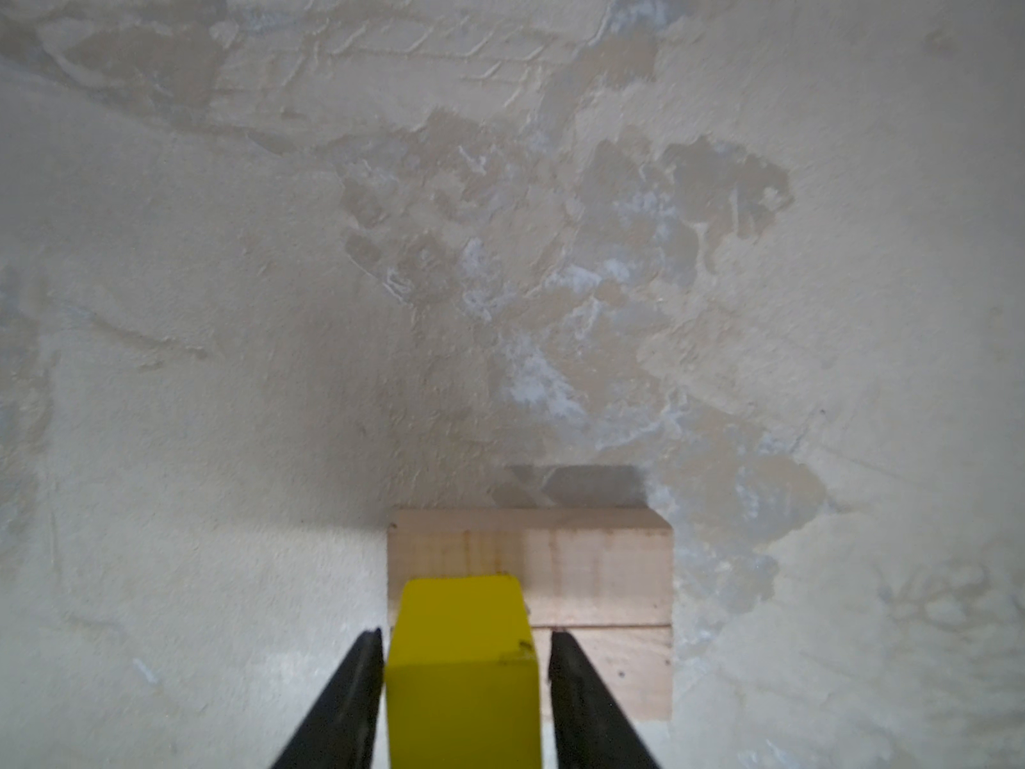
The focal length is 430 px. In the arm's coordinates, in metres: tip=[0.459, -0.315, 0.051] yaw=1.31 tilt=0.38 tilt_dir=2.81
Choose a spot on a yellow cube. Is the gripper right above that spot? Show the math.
Yellow cube: pixel (463, 663)
Spot straight below the gripper: (463, 620)
Gap right in the image ≈ 0.000 m
Gap up in the image ≈ 0.001 m
Image right, in the arm's axes = (cos(yaw), sin(yaw)) = (cos(1.31), sin(1.31)) = (0.258, 0.966)
Image up, in the arm's axes = (-sin(yaw), cos(yaw)) = (-0.966, 0.258)
Move = gap right · image right + gap up · image up = 0.000 · (0.258, 0.966) + 0.001 · (-0.966, 0.258) = (-0.001, 0.000) m
New position = tip + move = (0.459, -0.315) + (-0.001, 0.000) = (0.458, -0.315) m
Length of the move = √((-0.001)² + 0.000²) = 0.001 m
Lined up (within 0.02 m)? 0.001 < 0.02, so yes
